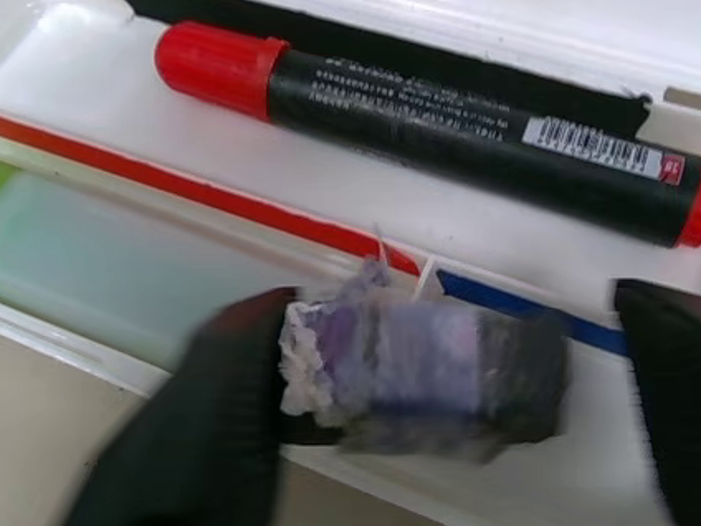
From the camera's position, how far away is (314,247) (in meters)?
0.130

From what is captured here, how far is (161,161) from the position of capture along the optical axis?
0.489ft

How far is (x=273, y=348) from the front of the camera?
8.3 centimetres

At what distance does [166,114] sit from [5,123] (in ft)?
0.111

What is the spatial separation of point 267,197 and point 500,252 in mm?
50

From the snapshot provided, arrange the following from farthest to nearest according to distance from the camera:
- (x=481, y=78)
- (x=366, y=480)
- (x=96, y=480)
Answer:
1. (x=481, y=78)
2. (x=366, y=480)
3. (x=96, y=480)

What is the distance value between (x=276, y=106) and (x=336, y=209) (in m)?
0.025

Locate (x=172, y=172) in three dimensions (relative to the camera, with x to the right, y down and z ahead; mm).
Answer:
(-36, -18, 136)

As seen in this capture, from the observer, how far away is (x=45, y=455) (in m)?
0.123

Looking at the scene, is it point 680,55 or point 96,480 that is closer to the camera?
point 96,480

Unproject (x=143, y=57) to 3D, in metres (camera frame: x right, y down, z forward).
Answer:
(-0.050, -0.050, 0.162)

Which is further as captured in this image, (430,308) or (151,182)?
(151,182)

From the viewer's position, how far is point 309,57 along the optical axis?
0.448 ft

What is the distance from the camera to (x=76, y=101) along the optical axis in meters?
0.159

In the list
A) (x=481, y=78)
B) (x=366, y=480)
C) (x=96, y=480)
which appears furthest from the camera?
(x=481, y=78)

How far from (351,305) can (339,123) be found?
6.1 cm

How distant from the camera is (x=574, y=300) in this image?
0.399ft

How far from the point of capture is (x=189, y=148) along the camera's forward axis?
0.149m

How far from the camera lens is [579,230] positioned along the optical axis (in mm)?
127

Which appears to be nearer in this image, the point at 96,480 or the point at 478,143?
the point at 96,480

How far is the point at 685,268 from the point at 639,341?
0.115 feet

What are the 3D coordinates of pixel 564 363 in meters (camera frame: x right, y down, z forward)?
(0.027, 0.013, 0.082)
